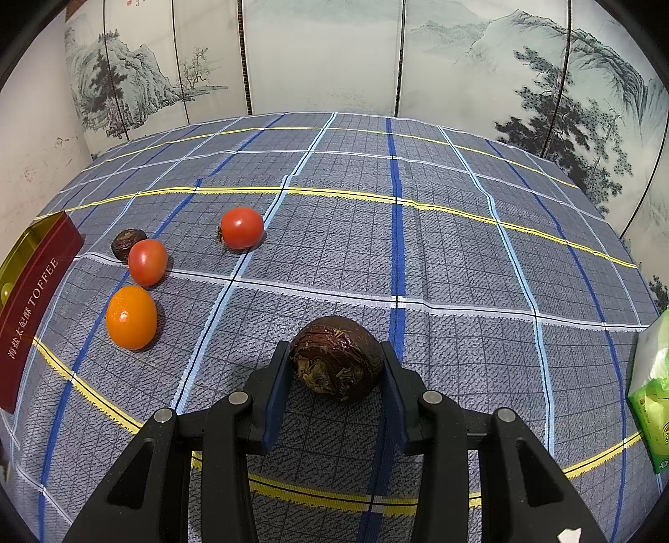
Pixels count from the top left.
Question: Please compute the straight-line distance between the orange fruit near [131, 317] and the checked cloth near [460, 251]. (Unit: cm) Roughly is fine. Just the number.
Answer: 22

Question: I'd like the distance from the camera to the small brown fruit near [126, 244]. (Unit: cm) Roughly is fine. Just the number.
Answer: 16

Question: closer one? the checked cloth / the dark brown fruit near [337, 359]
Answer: dark brown fruit

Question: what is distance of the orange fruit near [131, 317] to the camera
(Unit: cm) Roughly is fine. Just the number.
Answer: 11

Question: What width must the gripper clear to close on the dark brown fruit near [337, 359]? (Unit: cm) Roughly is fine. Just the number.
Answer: 4

